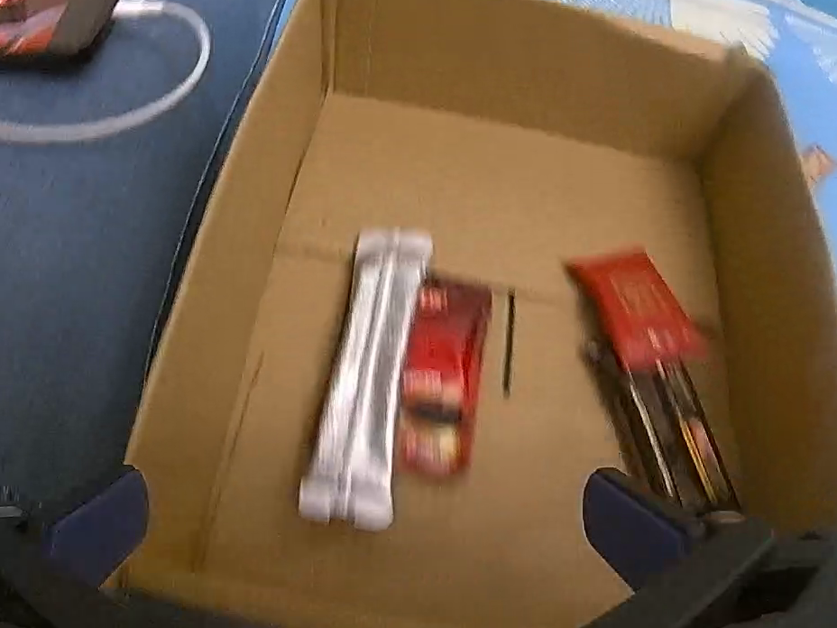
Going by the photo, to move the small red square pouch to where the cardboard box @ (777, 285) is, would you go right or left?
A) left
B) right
B) right
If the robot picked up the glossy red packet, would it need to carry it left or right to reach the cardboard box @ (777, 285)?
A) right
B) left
A) right
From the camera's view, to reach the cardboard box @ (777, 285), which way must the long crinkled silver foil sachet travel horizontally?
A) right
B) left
A) right
